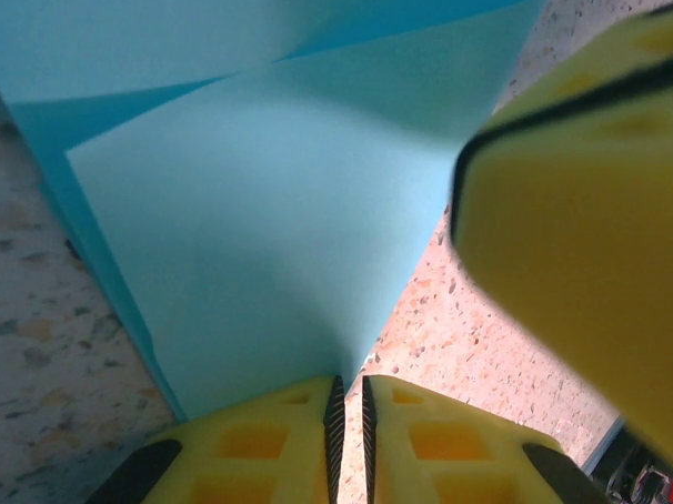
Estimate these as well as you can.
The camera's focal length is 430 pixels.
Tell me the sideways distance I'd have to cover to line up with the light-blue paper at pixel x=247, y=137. 0.6 inches to the left.
